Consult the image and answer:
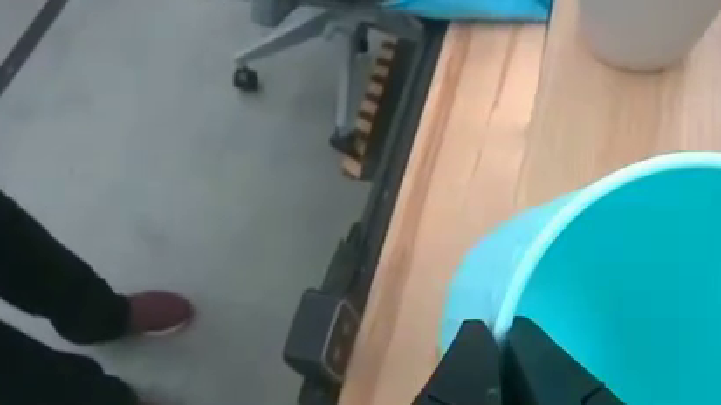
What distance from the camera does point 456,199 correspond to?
418mm

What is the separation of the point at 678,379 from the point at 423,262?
0.853 feet

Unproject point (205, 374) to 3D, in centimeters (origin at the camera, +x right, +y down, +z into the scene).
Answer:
(-33.8, 37.9, 126.8)

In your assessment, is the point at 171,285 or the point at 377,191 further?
the point at 171,285

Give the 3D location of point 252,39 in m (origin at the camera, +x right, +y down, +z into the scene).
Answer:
(-0.311, -0.478, 1.757)

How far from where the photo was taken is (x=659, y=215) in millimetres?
127

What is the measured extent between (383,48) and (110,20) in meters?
0.920

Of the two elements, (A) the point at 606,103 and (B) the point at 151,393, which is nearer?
(A) the point at 606,103

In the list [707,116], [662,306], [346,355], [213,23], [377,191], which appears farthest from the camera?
[213,23]

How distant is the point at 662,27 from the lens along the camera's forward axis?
241mm

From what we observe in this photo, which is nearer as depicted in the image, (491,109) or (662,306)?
(662,306)

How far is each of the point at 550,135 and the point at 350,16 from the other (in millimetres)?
1038

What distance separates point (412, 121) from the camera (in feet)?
1.537

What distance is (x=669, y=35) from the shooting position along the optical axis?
0.807 feet

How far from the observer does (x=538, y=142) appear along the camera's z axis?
0.857 feet

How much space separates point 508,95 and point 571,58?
18.0 cm

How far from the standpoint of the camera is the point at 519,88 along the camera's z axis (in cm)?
46.3

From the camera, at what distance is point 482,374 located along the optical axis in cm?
7.7

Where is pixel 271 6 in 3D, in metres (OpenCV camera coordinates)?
(-0.170, -0.385, 1.174)

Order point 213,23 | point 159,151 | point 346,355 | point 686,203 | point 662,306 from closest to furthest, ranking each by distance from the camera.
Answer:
point 686,203
point 662,306
point 346,355
point 159,151
point 213,23

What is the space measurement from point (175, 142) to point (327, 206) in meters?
0.488

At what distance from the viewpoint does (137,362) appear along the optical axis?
1.312 m

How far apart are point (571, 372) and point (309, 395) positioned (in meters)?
0.306
